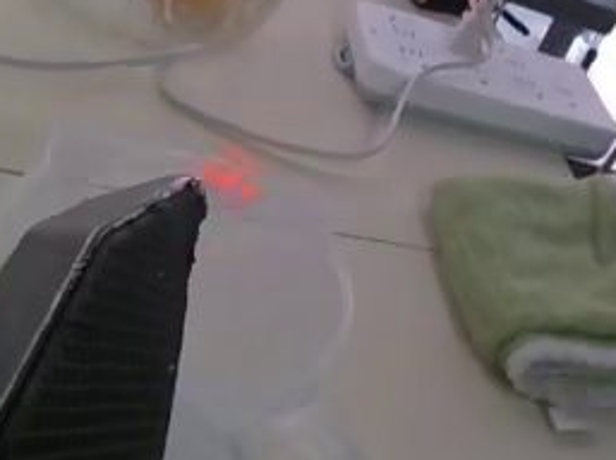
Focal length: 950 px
> Guess how far the point at 101,317 is from the lens.
A: 0.163 m B: 0.076 m C: 0.035 m D: 0.352 m
B
> I want to know how far the point at 470,418 is from the camera.
A: 0.815 m B: 0.412 m
B
> How far is the point at 310,22 to the point at 152,317?
A: 0.989 m B: 0.559 m C: 0.316 m
B
> Which would the camera see as farther away: the point at 590,204 or the point at 454,391?
A: the point at 454,391 B: the point at 590,204
B
